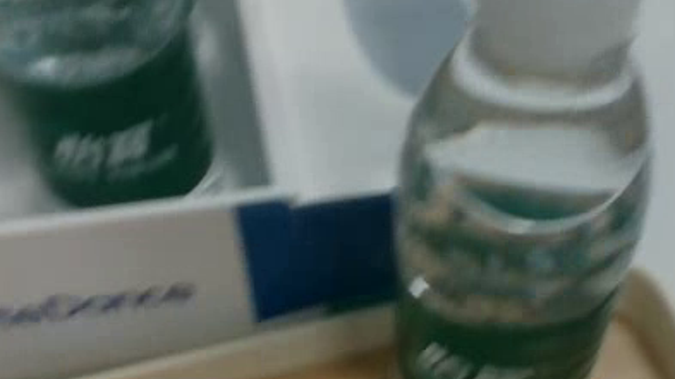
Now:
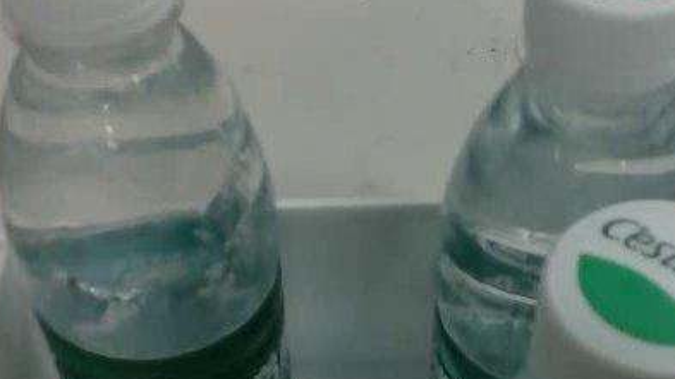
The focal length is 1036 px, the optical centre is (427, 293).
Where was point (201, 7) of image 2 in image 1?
out of view
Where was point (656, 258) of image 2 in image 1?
out of view
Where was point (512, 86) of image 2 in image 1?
out of view
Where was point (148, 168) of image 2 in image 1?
out of view
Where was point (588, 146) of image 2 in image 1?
out of view
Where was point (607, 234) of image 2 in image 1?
out of view
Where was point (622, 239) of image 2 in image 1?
out of view
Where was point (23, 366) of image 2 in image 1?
out of view
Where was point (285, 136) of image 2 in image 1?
out of view
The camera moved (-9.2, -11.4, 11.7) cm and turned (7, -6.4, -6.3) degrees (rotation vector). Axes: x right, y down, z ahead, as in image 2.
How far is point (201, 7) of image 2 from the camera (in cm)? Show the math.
Match in image 1: out of view, so can't triangulate
Depth ≈ 48.8 cm
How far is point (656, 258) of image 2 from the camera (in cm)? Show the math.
Match in image 1: out of view, so can't triangulate
Depth ≈ 14.5 cm
